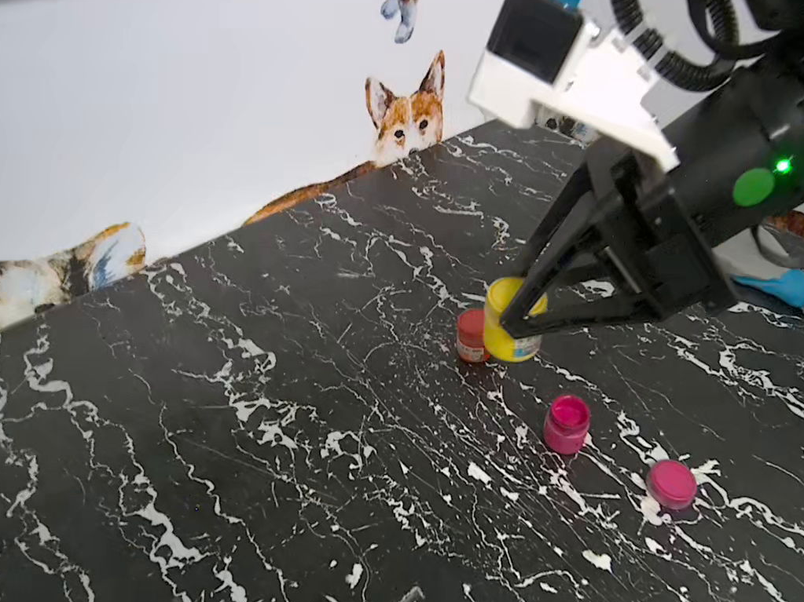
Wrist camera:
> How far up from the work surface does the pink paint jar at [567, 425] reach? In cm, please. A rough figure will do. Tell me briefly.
It stands 3 cm high.
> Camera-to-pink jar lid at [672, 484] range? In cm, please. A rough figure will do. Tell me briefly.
About 39 cm from the camera.
